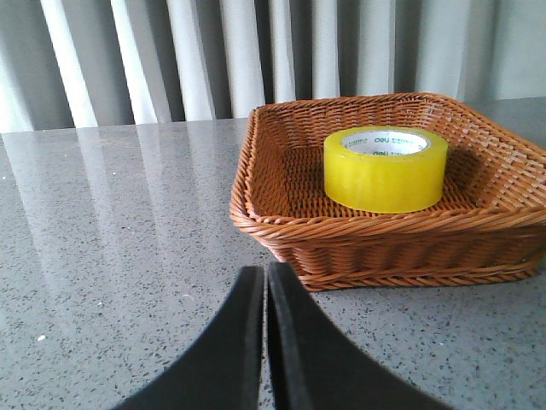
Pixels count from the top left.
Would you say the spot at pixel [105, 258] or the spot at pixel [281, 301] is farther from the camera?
The spot at pixel [105, 258]
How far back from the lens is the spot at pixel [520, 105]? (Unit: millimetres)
706 millimetres
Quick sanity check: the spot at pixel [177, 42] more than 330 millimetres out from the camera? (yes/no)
Yes
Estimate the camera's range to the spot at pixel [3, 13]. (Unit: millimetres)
694 millimetres
